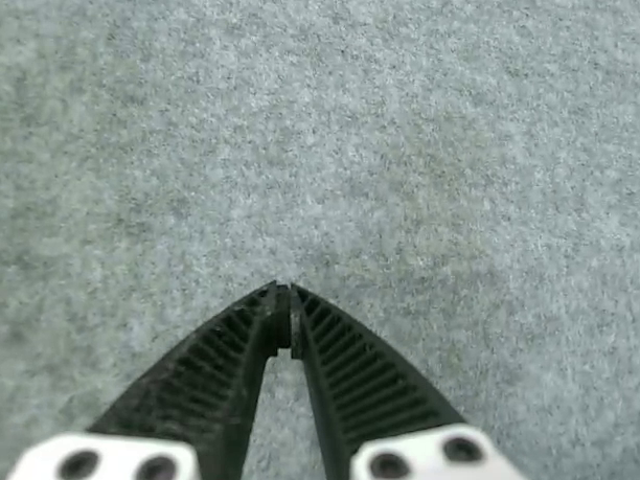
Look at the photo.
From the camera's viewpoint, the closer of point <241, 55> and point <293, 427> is point <293, 427>.
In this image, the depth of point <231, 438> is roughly 90 millimetres.
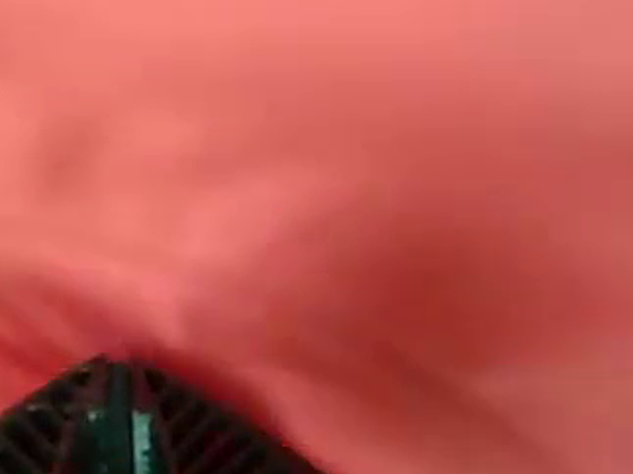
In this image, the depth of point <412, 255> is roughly 136 millimetres.
